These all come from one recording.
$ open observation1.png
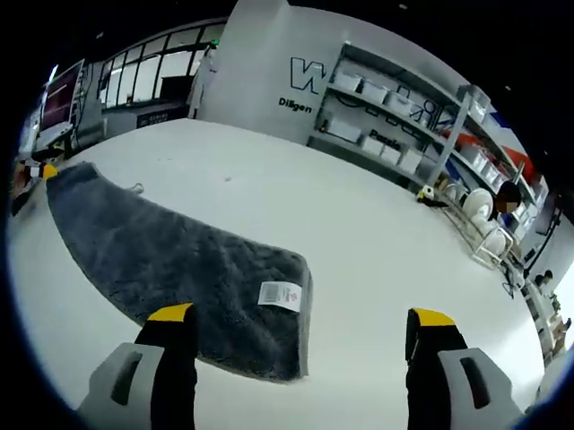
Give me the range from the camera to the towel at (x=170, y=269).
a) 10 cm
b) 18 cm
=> b
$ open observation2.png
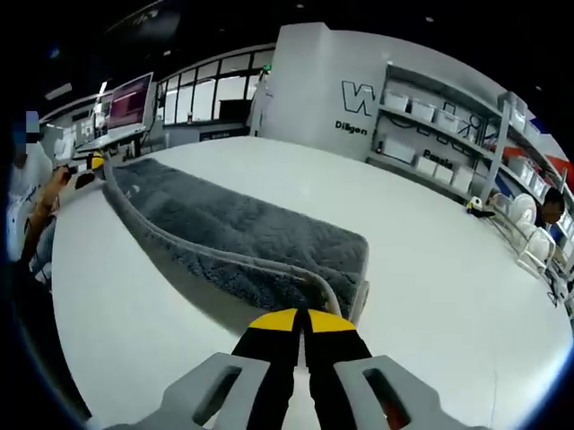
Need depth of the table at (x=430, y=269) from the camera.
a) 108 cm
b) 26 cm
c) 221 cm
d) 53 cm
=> b
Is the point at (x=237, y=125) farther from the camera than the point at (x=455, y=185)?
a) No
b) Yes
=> b
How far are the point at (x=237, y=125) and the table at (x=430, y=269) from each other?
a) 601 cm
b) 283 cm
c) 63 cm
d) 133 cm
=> b
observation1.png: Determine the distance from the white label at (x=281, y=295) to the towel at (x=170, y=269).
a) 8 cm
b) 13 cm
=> b
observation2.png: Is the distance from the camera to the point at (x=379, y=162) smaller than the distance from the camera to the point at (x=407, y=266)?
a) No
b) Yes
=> a
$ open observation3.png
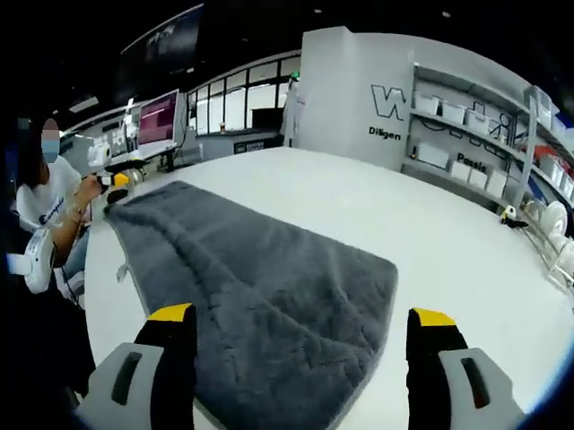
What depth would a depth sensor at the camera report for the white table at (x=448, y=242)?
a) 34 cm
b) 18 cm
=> a
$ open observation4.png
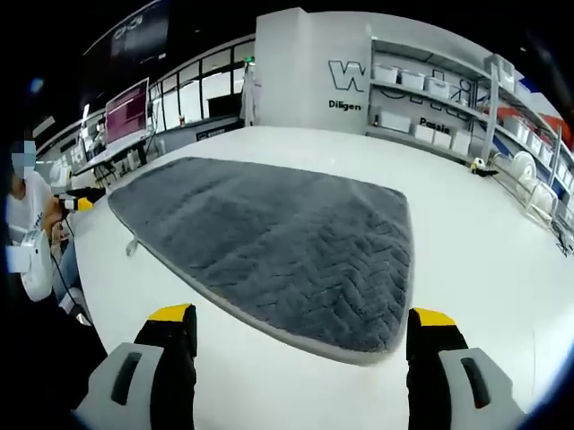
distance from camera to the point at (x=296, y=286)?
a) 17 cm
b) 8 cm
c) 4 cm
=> a
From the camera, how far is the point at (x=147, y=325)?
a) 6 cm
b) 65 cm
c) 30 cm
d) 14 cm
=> a
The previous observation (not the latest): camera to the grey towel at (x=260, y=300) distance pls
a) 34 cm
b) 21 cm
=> b
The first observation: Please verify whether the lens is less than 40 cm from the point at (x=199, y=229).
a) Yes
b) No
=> a
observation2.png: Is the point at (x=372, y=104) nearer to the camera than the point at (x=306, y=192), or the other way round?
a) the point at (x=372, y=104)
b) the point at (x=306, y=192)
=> b
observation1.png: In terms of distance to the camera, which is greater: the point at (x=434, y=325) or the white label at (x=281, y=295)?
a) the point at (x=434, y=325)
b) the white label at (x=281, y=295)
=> b
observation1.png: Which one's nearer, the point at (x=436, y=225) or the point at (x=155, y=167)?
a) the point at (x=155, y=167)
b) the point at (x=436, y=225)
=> a
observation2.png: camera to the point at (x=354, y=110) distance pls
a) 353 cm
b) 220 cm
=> b
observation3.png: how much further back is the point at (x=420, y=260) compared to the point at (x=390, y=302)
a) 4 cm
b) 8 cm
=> b
